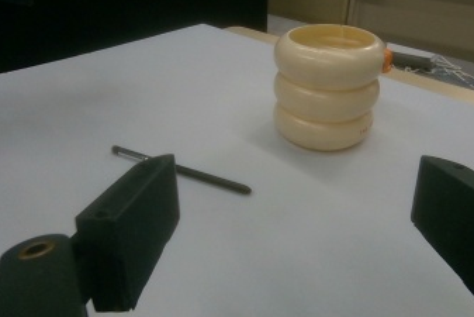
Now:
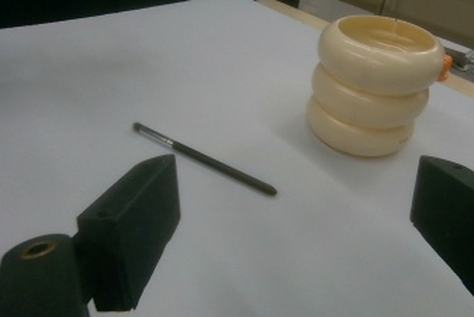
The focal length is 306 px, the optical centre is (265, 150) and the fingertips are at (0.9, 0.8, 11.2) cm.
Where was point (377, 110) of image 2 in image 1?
[334, 105]
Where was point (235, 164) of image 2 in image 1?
[211, 170]
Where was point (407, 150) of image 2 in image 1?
[369, 139]
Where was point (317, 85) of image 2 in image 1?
[279, 92]
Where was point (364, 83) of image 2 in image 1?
[318, 82]
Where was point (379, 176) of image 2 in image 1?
[346, 167]
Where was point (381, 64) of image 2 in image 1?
[329, 62]
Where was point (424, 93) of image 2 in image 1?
[374, 85]
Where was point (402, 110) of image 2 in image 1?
[357, 102]
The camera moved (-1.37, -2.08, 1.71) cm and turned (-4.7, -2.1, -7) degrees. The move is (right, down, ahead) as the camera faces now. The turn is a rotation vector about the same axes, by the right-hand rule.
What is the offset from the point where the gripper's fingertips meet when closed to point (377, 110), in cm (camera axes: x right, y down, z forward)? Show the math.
In image 1: (334, 105)
Lens distortion: small
With the camera's turn undone = (334, 105) rotated by (4.7, 2.1, 7) degrees = (354, 88)
Parallax in x = 354 − 377 = -23 px
Pixels from centre = 354 − 265 = 89 px
Depth = (focal length × move right − pixels from centre × move ahead) ÷ parallax = (306 × (-1.37) − 89 × 1.71) ÷ (-23) = (-419.22 − 152.19) ÷ (-23) = -571.41 ÷ (-23) = 24.8 cm
Right of the camera = (x − centre x) × depth ÷ focal length = (377 − 265) × 24.8 ÷ 306 = 9.1 cm
Down from the camera = (y − centre y) × depth ÷ focal length = (110 − 150) × 24.8 ÷ 306 = -3.2 cm
From the fingertips = (right, down, depth) − fingertips = (9.1, -3.2, 24.8) − (0.9, 0.8, 11.2) = (8.2, -4.0, 13.6) cm
Would the fingertips close on that exact spot? no
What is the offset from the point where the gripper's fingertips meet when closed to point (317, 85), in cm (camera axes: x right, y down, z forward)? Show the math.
In image 1: (279, 92)
Lens distortion: small
With the camera's turn undone = (279, 92) rotated by (4.7, 2.1, 7) degrees = (299, 68)
Parallax in x = 299 − 317 = -18 px
Pixels from centre = 299 − 265 = 34 px
Depth = (focal length × move right − pixels from centre × move ahead) ÷ parallax = (306 × (-1.37) − 34 × 1.71) ÷ (-18) = (-419.22 − 58.14) ÷ (-18) = -477.36 ÷ (-18) = 26.5 cm
Right of the camera = (x − centre x) × depth ÷ focal length = (317 − 265) × 26.5 ÷ 306 = 4.5 cm
Down from the camera = (y − centre y) × depth ÷ focal length = (85 − 150) × 26.5 ÷ 306 = -5.6 cm
From the fingertips = (right, down, depth) − fingertips = (4.5, -5.6, 26.5) − (0.9, 0.8, 11.2) = (3.6, -6.4, 15.3) cm
Would the fingertips close on that exact spot? no
